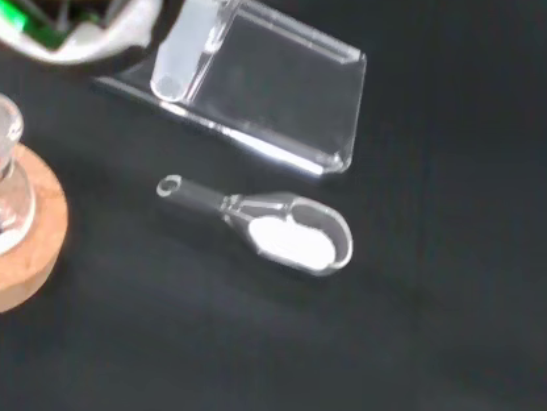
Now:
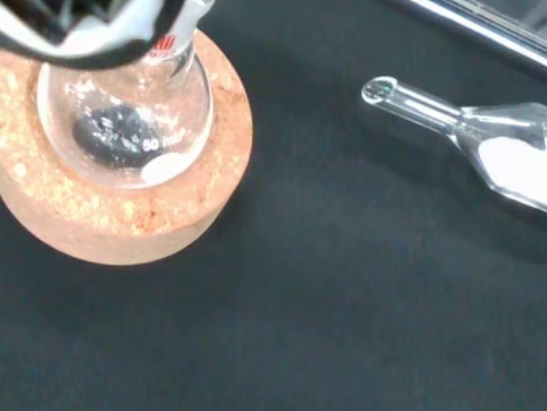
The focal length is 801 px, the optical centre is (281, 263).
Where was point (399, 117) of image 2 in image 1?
[184, 205]
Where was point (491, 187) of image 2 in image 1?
[257, 253]
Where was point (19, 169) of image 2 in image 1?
out of view
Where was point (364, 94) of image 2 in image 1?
[158, 189]
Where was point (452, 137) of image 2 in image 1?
[226, 218]
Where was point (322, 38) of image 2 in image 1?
[127, 151]
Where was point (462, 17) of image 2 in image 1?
[234, 133]
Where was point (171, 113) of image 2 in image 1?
[5, 206]
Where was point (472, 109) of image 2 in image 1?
[237, 197]
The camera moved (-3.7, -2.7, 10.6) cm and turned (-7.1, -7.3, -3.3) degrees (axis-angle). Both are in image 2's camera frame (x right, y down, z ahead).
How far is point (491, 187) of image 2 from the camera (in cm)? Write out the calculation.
Match in image 1: (257, 253)
Lens distortion: small
Corrected for the turn = (257, 253) rotated by (7.1, 7.3, 3.3) degrees = (363, 154)
Disparity in x = 363 - 491 = -128 px
Pixels from centre = 363 - 281 = 82 px
Depth = (focal length * move right - pixels from centre * move ahead) / disparity = (801 * (-3.7) - 82 * 10.6) / (-128) = (-2963.7 - 869.2) / (-128) = -3832.9 / (-128) = 29.9 cm
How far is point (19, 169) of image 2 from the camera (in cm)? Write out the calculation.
Match in image 1: out of view, so can't triangulate
Estimated depth ≈ 22.6 cm
